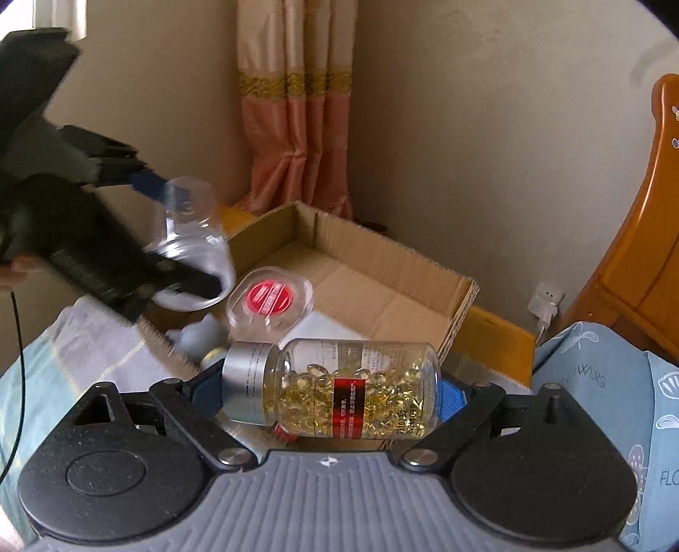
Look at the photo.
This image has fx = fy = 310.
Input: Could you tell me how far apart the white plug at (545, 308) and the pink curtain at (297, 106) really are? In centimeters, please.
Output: 82.4 centimetres
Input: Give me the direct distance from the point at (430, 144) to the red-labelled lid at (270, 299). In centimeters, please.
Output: Looks like 69.1 centimetres.
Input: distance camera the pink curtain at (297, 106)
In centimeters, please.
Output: It's about 56.0 centimetres away.
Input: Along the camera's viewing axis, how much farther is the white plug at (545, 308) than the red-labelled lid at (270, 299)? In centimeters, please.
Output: Around 45.6 centimetres, I think.
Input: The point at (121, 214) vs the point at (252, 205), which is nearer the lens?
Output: It looks like the point at (121, 214) is nearer.
